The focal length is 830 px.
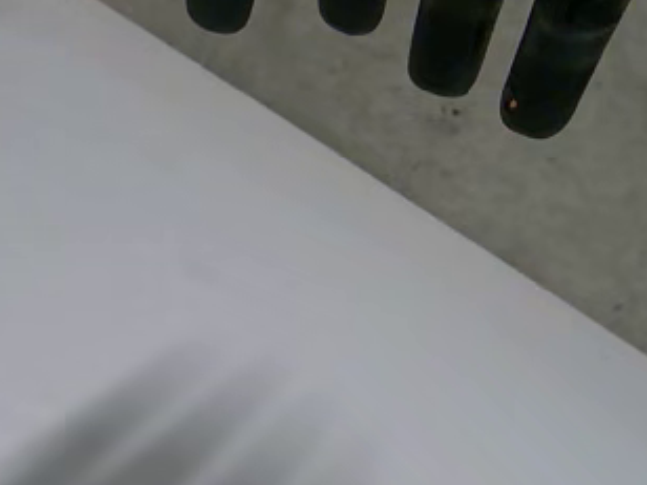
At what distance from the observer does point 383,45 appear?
694 mm

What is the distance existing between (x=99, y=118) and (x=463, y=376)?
314mm

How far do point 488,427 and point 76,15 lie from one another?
1.580 ft

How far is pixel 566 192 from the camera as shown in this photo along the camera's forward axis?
67.4cm

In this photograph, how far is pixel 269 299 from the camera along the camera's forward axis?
0.52 meters

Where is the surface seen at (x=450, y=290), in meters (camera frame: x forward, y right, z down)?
(0.623, 0.090, 0.036)

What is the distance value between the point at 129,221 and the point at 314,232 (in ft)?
0.47

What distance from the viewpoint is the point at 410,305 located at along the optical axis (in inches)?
22.99

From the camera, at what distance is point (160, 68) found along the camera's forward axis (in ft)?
2.32

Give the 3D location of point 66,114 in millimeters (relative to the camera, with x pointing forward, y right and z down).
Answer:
(587, -185, -93)

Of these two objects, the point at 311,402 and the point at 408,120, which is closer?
the point at 311,402

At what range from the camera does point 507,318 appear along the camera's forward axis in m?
0.63

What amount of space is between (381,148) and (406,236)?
92 millimetres

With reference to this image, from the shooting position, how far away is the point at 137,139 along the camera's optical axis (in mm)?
600

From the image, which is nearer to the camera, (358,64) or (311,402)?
(311,402)

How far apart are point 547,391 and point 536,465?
0.08 m

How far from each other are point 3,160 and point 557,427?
0.39 metres

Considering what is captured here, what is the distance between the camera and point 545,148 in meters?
0.67

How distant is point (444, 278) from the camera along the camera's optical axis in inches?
24.88

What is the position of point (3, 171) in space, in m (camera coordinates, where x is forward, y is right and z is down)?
(0.503, -0.200, -0.046)
